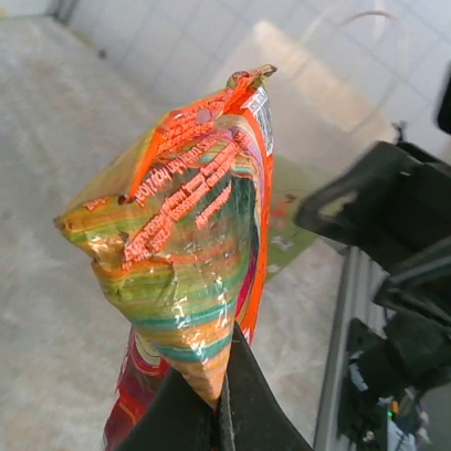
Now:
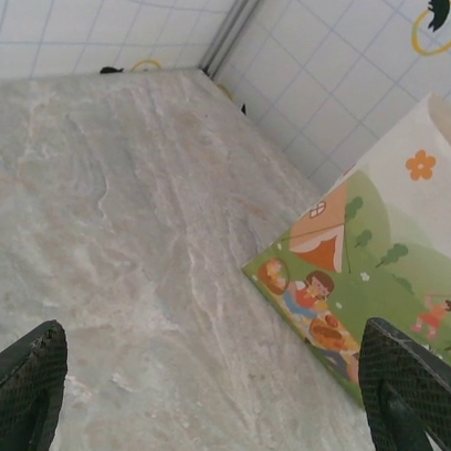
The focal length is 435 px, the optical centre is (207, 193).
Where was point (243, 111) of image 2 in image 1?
[102, 55]
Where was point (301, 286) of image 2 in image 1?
hidden
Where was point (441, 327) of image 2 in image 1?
[286, 217]
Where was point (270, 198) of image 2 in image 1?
[137, 136]
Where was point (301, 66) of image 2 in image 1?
[151, 6]
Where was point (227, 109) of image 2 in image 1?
[83, 56]
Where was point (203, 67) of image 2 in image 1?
[53, 13]
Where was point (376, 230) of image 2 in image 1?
hidden
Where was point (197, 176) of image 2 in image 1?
[61, 123]
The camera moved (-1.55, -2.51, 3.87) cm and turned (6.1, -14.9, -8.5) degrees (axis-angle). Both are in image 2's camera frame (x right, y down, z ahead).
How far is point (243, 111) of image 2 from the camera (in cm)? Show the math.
In image 1: (102, 55)
Lens distortion: small
Corrected for the turn = (102, 55) rotated by (-6.1, 14.9, 8.5) degrees = (235, 102)
Disparity in y = 102 - 111 = -9 px, too small to triangulate
Depth ≈ 88.1 cm
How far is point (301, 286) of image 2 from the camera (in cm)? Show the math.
In image 1: hidden, so can't triangulate
Depth ≈ 45.9 cm
